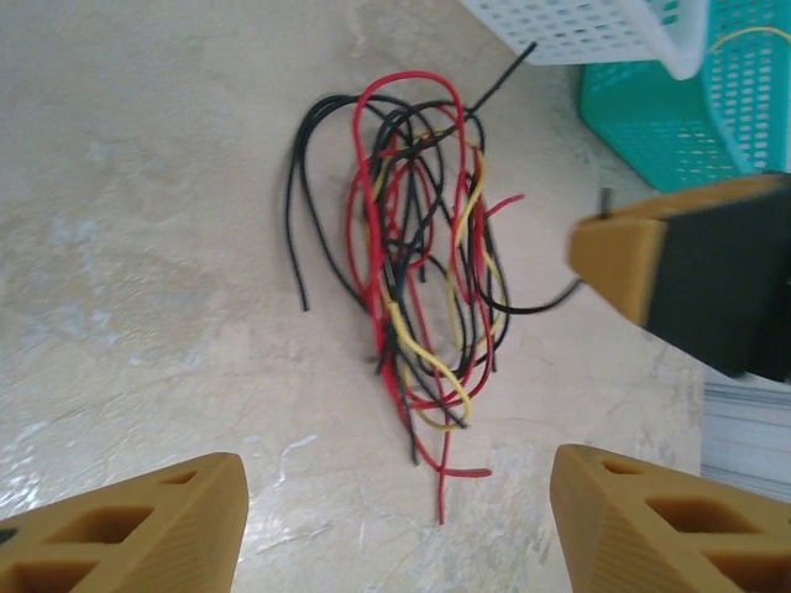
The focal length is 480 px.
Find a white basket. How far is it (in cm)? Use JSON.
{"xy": [575, 31], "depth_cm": 29.0}
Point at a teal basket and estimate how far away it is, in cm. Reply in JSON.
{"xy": [714, 126], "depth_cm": 32.7}
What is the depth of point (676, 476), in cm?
7.6
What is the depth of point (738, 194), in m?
0.143
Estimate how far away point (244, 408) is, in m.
0.211
